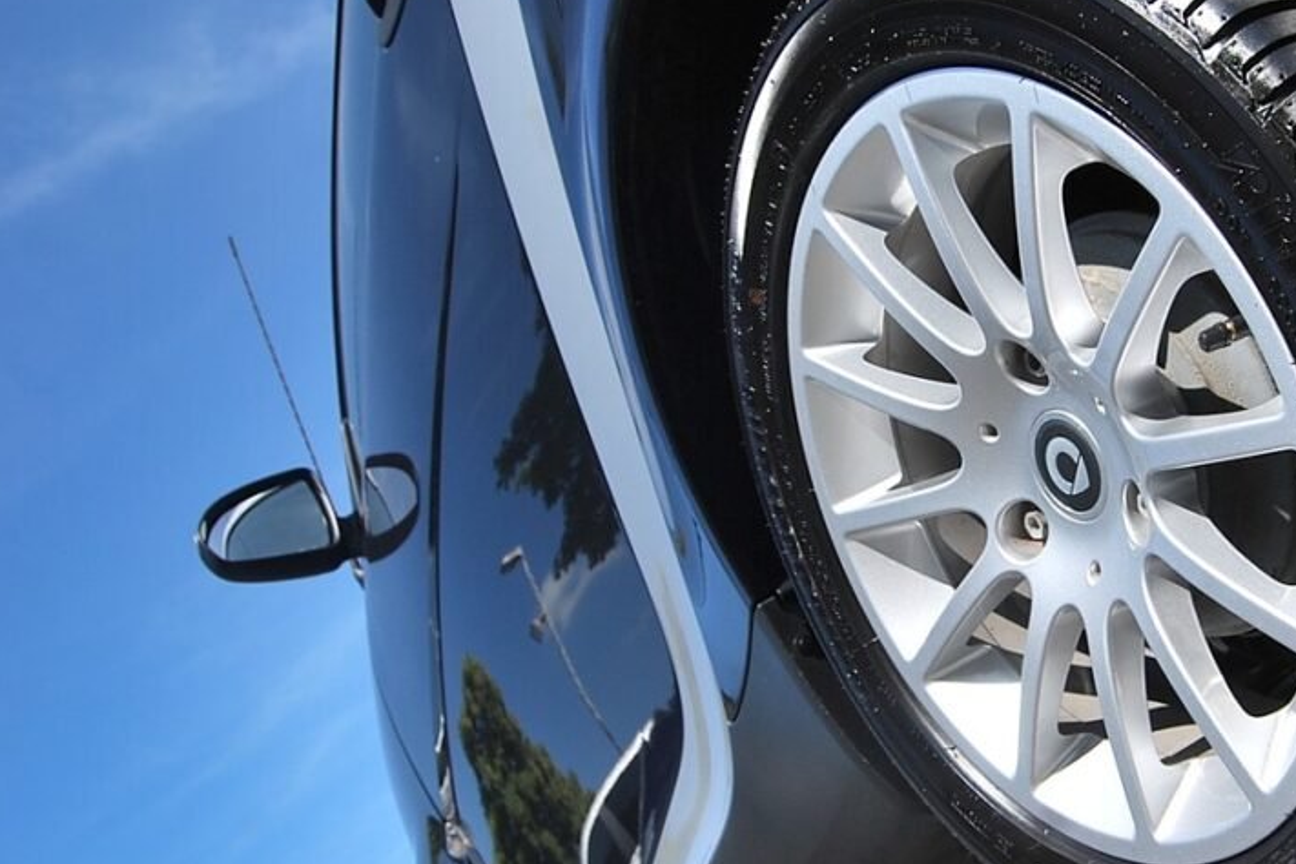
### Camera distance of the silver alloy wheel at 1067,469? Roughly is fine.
1.3 meters

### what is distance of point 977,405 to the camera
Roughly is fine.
1.3 meters

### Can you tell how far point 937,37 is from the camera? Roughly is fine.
1.2 meters

